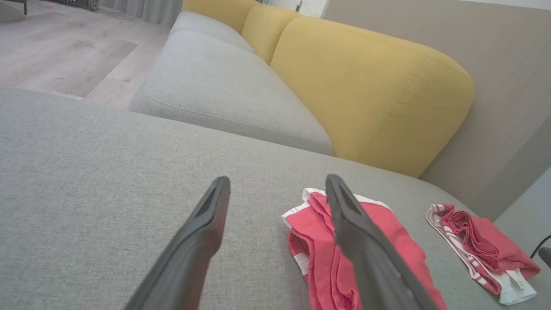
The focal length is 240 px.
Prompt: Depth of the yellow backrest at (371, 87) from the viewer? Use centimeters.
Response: around 72.0 centimeters

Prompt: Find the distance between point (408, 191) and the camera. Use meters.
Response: around 0.519 meters

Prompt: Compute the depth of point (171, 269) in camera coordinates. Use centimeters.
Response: around 6.3 centimeters

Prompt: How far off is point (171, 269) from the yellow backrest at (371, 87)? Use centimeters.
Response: around 76.2 centimeters

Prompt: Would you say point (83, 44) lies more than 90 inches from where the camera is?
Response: no

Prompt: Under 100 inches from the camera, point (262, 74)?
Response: yes

